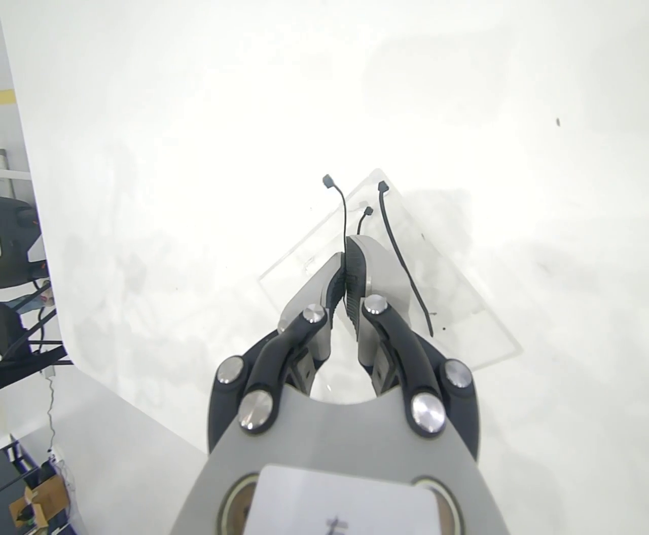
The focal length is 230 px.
Could you estimate how far point 332,204 is from the camera?
(1) 219 mm (2) 148 mm (3) 100 mm
(2) 148 mm
Could you estimate how far point 225,193 is from the camera?
(1) 102 mm (2) 57 mm (3) 183 mm
(3) 183 mm
Could you estimate how far point 111,41 is from the camera?
(1) 741 mm (2) 319 mm (3) 486 mm (4) 209 mm
(4) 209 mm
